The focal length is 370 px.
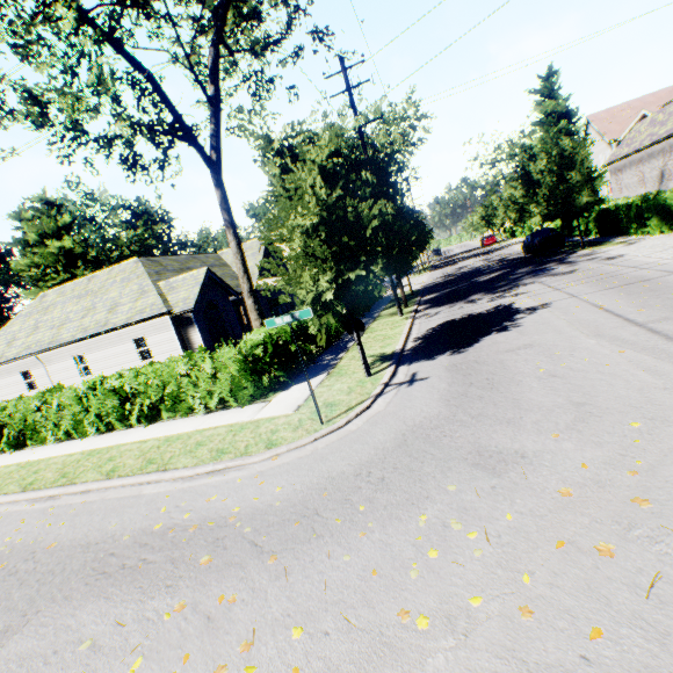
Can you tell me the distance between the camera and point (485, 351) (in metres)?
9.07

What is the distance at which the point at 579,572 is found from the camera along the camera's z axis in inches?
116

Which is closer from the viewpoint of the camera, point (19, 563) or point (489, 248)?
point (19, 563)

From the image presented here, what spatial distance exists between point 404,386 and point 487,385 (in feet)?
6.18

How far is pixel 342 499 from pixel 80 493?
6.37 m

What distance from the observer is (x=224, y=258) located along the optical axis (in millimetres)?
35255

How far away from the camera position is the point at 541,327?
9505 mm

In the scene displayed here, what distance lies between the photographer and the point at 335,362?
476 inches

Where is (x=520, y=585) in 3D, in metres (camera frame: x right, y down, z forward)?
(1.51, 2.05, 3.00)

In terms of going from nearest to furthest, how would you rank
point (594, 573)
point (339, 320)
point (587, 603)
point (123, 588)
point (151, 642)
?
1. point (587, 603)
2. point (594, 573)
3. point (151, 642)
4. point (123, 588)
5. point (339, 320)

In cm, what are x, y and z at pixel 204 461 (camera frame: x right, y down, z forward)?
(-257, 245, 734)

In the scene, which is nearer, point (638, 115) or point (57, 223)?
point (638, 115)

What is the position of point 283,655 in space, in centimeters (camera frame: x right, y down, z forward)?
(-43, 263, 306)

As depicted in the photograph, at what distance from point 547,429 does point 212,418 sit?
807cm

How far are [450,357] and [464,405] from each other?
9.97 feet

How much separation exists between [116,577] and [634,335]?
31.4 feet

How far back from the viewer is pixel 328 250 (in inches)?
301

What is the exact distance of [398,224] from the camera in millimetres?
14731

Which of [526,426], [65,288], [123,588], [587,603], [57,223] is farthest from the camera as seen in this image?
[57,223]

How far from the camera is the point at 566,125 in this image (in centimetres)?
3248

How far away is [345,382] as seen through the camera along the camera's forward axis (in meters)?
9.65

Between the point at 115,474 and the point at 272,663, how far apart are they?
665cm
